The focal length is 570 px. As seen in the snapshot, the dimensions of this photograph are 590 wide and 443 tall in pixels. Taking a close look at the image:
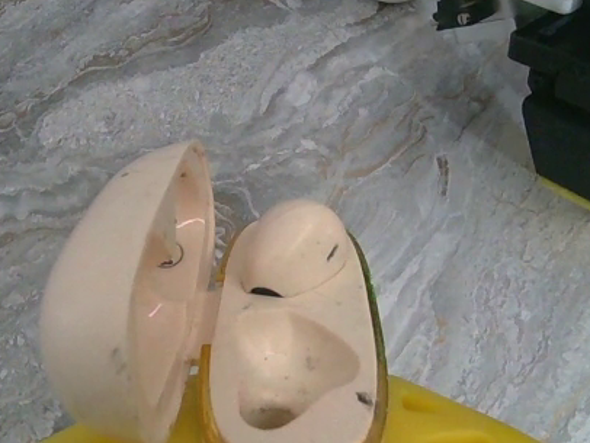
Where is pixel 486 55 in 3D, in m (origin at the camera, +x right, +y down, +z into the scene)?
(0.110, -0.095, 0.326)

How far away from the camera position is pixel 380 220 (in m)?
0.284

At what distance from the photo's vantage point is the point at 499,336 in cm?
25.7

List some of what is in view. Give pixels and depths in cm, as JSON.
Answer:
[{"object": "case", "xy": [282, 358], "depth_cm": 7.2}]

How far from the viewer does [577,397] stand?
0.245 m

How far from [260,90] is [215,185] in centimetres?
6.4

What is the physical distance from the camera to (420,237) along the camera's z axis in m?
0.279

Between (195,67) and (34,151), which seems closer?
(34,151)

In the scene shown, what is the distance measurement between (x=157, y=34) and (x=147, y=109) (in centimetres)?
5.7

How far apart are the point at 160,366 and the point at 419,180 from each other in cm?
24.4

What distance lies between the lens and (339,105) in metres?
0.315

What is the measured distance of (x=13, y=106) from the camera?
1.062ft

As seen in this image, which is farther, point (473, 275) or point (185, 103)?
point (185, 103)

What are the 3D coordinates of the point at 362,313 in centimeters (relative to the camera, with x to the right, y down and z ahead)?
(0.9, 1.2, 7.7)

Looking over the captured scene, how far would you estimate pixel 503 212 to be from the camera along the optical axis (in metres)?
0.283

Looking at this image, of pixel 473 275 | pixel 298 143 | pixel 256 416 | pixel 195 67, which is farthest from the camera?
pixel 195 67

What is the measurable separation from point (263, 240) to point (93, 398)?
0.034 metres

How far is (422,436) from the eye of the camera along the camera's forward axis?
2.74 inches
